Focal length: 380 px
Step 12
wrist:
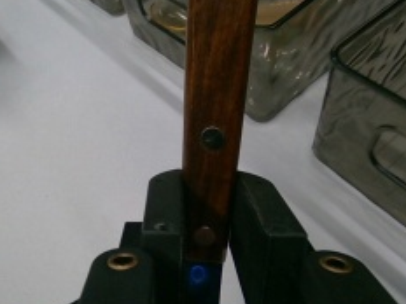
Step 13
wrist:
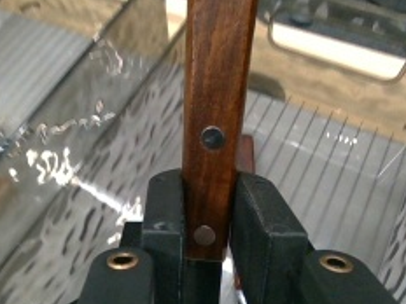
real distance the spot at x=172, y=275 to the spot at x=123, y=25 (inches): 7.4
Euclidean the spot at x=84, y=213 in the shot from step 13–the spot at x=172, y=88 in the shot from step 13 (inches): 3.6
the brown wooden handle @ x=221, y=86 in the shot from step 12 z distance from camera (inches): 3.2
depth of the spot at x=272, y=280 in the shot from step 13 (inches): 2.9
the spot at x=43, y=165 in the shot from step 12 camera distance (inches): 10.2
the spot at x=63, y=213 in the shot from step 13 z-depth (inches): 6.6
